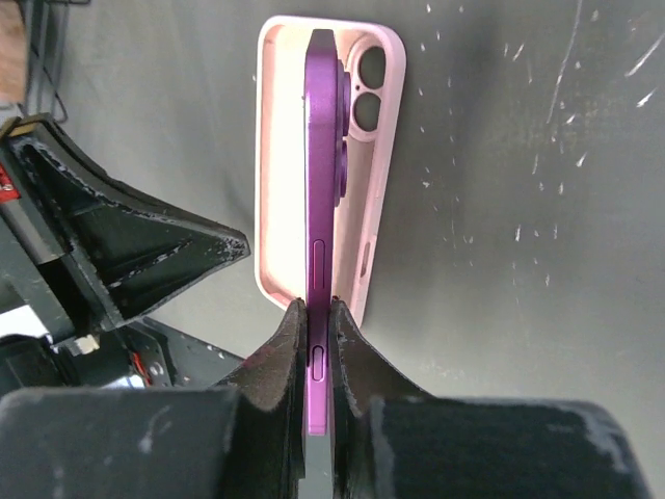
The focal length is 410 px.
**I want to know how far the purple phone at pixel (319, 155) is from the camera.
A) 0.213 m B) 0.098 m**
B)

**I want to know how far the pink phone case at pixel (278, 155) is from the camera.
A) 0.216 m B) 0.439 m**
A)

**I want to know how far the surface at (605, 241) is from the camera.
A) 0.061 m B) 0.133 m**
B)

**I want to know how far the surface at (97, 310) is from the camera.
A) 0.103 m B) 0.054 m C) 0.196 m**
C)

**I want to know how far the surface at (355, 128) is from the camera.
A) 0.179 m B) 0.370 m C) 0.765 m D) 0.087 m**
A)

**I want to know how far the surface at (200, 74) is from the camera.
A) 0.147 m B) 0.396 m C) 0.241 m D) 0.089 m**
C)

